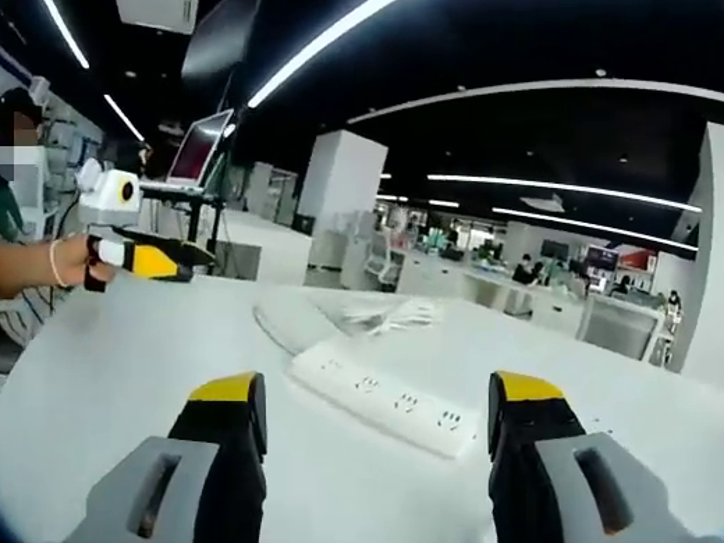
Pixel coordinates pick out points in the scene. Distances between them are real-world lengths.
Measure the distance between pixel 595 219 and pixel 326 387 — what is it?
5.619 meters

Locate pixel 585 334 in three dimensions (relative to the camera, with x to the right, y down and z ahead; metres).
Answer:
(1.073, 0.332, 1.103)

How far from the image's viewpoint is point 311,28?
2.161m

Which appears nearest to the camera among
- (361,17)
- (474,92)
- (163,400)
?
(163,400)

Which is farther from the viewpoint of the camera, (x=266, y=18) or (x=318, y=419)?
(x=266, y=18)

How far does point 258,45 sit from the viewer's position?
8.352 ft

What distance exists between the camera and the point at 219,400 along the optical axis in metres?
0.089

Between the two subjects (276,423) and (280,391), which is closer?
(276,423)

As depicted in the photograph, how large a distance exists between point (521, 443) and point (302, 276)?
7.743 ft

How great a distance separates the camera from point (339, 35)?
6.586ft

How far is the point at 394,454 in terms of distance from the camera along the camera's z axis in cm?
23.0

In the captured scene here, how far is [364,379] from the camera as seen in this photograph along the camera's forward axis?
295 millimetres

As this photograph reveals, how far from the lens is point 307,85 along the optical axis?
3580 mm

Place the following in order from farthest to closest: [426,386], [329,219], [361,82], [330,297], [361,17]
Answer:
[329,219] → [361,82] → [361,17] → [330,297] → [426,386]

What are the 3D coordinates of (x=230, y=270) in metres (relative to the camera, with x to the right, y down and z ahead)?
(-0.991, 0.007, 2.063)

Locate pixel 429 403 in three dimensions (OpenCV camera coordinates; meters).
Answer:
(0.064, 0.129, 0.261)

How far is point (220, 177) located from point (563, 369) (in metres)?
1.762

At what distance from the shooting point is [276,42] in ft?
8.076

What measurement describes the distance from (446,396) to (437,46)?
9.741 ft

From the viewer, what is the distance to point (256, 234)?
6.887 ft

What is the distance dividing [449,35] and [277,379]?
113.03 inches

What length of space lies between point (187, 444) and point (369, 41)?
329.7 cm

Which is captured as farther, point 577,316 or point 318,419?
point 577,316
